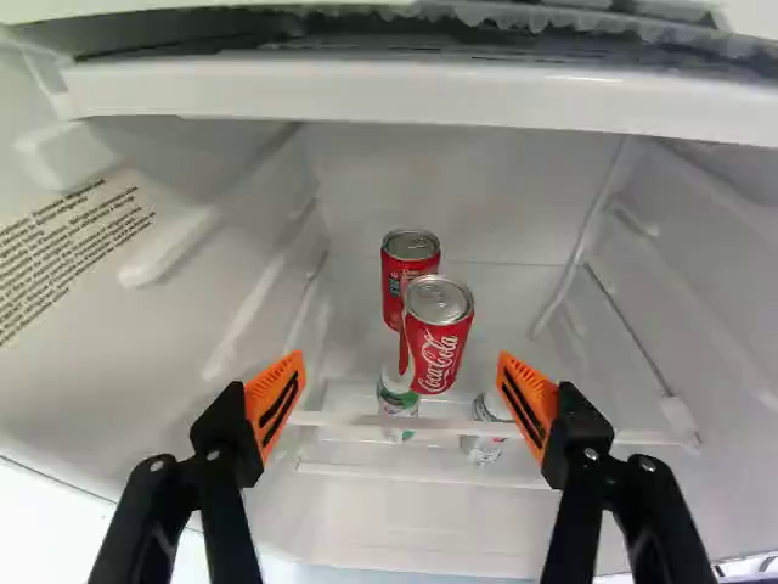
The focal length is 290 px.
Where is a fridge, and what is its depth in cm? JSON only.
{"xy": [212, 164], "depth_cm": 18.8}
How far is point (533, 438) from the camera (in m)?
0.139
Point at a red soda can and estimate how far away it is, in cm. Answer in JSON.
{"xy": [439, 307], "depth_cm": 21.6}
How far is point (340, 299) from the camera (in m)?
0.492
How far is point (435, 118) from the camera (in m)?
0.098
